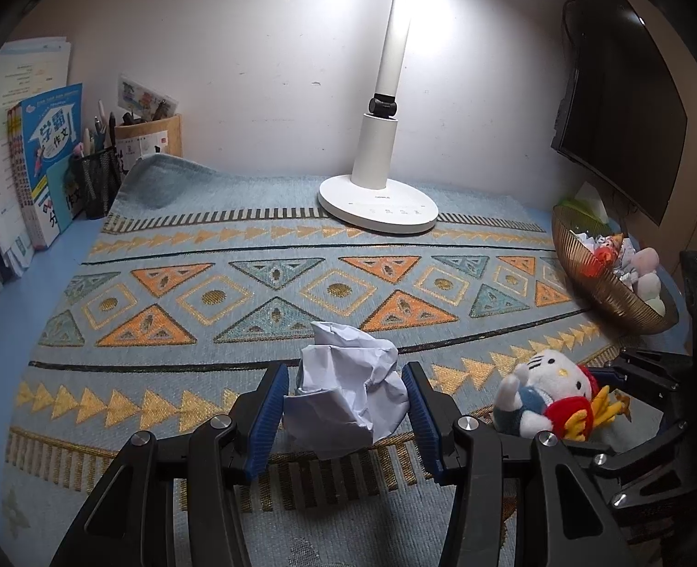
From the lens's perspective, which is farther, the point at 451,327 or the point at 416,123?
the point at 416,123

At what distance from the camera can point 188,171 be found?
0.302 meters

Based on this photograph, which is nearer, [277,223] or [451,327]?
[451,327]

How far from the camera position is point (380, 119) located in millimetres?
305

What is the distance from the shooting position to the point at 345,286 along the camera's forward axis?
0.751 feet

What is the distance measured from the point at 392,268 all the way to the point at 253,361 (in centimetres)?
15.1

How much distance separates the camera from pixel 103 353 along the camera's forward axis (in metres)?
0.137

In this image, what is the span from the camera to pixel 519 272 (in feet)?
0.966

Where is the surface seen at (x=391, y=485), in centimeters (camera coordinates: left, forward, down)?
(-2.2, 11.5, 10.1)

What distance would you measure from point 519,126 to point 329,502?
61.2 cm

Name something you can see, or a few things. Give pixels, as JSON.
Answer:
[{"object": "blue book", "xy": [54, 140]}]

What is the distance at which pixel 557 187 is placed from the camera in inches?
20.37

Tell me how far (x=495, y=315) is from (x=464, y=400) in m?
0.100

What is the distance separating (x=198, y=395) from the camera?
13.6 centimetres

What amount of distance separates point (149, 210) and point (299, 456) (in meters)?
0.332

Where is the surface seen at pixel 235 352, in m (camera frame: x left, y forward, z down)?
(0.071, 0.164, 0.043)

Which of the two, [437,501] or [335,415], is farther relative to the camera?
[437,501]

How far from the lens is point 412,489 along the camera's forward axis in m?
0.113
